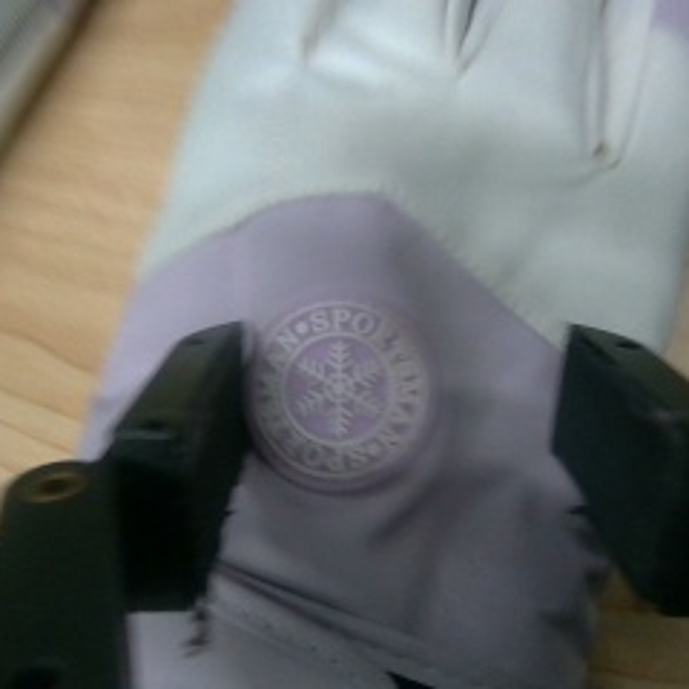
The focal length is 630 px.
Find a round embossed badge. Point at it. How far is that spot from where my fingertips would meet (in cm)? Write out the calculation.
Where the fingertips would meet: at (390, 380), depth ≈ 11.2 cm
Round embossed badge: at (340, 380), depth ≈ 9.5 cm
Ahead = object depth - fingertip depth = 9.5 - 11.2 = -1.7 cm
Right of the fingertips ≈ -0.9 cm
Down from the fingertips ≈ -0.1 cm
Total distance = √(ahead² + right² + down²) = √((-1.7)² + (-0.9)² + (-0.1)²) = 1.9 cm
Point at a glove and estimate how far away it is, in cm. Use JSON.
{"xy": [437, 193], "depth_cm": 10.4}
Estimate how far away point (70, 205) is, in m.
0.17
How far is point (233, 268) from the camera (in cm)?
10.6
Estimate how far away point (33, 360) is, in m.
0.16
